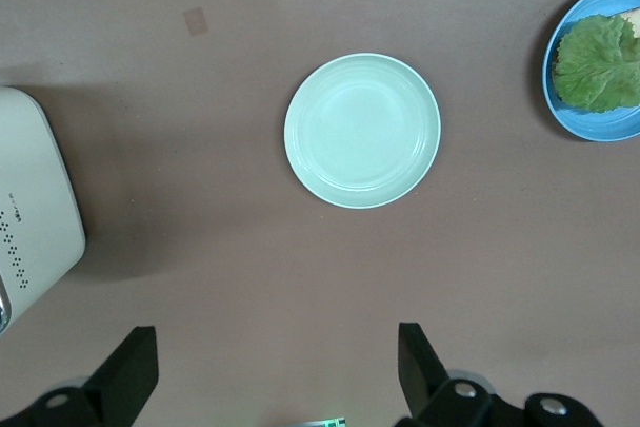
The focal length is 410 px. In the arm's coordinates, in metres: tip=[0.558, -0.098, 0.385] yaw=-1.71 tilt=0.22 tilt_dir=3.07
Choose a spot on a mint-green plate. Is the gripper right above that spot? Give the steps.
Mint-green plate: pixel (362, 123)
Going straight down, the gripper lands at: (293, 139)
Error right in the picture ≈ 0.091 m
Error up in the picture ≈ 0.017 m
Picture right, in the arm's axes = (cos(yaw), sin(yaw)) = (cos(-1.71), sin(-1.71)) = (-0.139, -0.990)
Picture up, in the arm's axes = (-sin(yaw), cos(yaw)) = (0.990, -0.139)
Move = error right · picture right + error up · picture up = 0.091 · (-0.139, -0.990) + 0.017 · (0.990, -0.139) = (0.004, -0.092) m
Target = tip + move = (0.558, -0.098) + (0.004, -0.092) = (0.562, -0.190) m
Length of the move = √(0.004² + (-0.092)²) = 0.092 m
Lined up (within 0.02 m)? 0.092 ≥ 0.02, so no
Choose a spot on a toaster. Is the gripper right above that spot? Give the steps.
Toaster: pixel (25, 237)
Going straight down, the gripper lands at: (293, 139)
Error right in the picture ≈ -0.288 m
Error up in the picture ≈ -0.076 m
Picture right, in the arm's axes = (cos(yaw), sin(yaw)) = (cos(-1.71), sin(-1.71)) = (-0.139, -0.990)
Picture up, in the arm's axes = (-sin(yaw), cos(yaw)) = (0.990, -0.139)
Move = error right · picture right + error up · picture up = -0.288 · (-0.139, -0.990) + (-0.076) · (0.990, -0.139) = (-0.035, 0.296) m
Target = tip + move = (0.558, -0.098) + (-0.035, 0.296) = (0.523, 0.198) m
Length of the move = √((-0.035)² + 0.296²) = 0.298 m
Lined up (within 0.02 m)? 0.298 ≥ 0.02, so no
